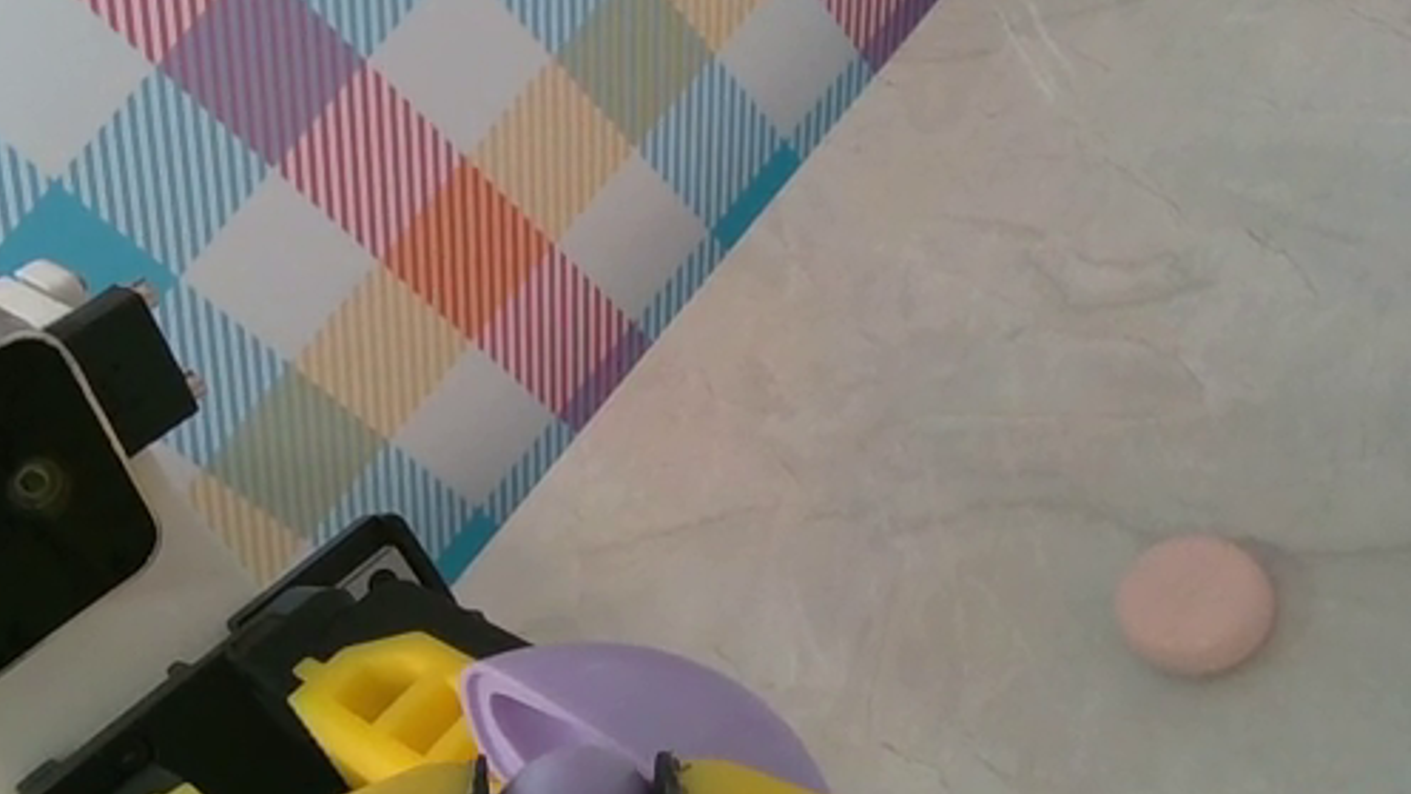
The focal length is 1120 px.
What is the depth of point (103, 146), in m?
0.635
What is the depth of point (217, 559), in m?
0.184
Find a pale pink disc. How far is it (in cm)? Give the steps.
Pixel: (1199, 601)
Opposite edges: (1144, 658), (1246, 555)
Size in the image = √((1246 − 1144)² + (658 − 555)²) = 145 px
Actual size ≈ 4.8 cm
Distance = focal length × actual size / size in the image = 1120 × 4.8 / 145 = 37.1 cm
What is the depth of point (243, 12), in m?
0.646
